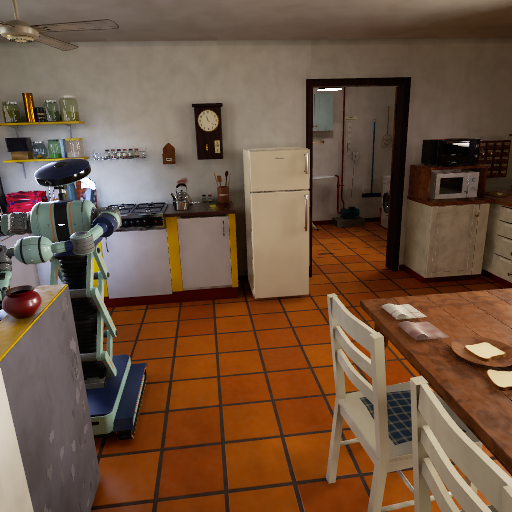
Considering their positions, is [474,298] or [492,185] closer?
[474,298]

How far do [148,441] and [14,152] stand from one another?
306.3 cm

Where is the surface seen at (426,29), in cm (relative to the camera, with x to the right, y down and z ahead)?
(155.9, -207.1, 383.1)

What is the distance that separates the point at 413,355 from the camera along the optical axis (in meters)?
1.594

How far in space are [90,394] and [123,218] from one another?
177.6 centimetres

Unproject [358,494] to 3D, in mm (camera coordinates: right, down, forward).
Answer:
(469, 1091, 1917)

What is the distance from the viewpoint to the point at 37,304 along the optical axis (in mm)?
1449

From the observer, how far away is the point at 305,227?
12.804 feet

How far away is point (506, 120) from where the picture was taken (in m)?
4.561

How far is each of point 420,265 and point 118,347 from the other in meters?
3.141

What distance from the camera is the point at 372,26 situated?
3652 mm

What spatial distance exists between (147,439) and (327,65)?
3.703 m

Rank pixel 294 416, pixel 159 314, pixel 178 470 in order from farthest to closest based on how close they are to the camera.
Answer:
pixel 159 314
pixel 294 416
pixel 178 470

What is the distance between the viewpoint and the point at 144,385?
2.786 metres

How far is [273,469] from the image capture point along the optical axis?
81.69 inches

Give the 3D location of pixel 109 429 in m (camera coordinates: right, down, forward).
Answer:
(-0.790, 0.935, 2.258)

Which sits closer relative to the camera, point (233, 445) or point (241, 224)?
point (233, 445)

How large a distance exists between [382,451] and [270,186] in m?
2.687

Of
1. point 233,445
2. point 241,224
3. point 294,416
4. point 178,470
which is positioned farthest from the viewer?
point 241,224

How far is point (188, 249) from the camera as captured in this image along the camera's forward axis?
395.2 centimetres

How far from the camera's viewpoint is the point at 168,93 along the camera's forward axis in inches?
160.44

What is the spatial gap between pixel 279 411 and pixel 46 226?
5.438ft

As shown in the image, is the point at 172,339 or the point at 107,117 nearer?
the point at 172,339
